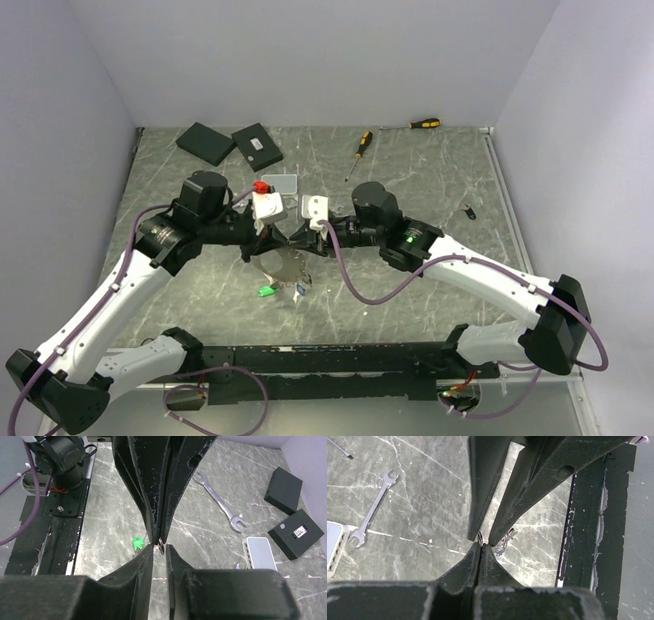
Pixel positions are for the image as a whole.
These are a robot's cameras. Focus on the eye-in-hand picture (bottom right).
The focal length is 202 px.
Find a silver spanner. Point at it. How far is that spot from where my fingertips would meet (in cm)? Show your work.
Where the fingertips would meet: pixel (483, 547), depth ≈ 14.9 cm
Silver spanner: pixel (376, 503), depth ≈ 41.0 cm
Ahead = object depth − fingertip depth = 41.0 − 14.9 = 26.1 cm
Right of the fingertips ≈ -23.0 cm
Down from the fingertips ≈ -5.8 cm
Distance = √(ahead² + right² + down²) = √(26.1² + (-23.0)² + (-5.8)²) = 35.3 cm
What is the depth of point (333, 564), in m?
0.375
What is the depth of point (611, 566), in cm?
38.7
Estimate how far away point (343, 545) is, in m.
0.389
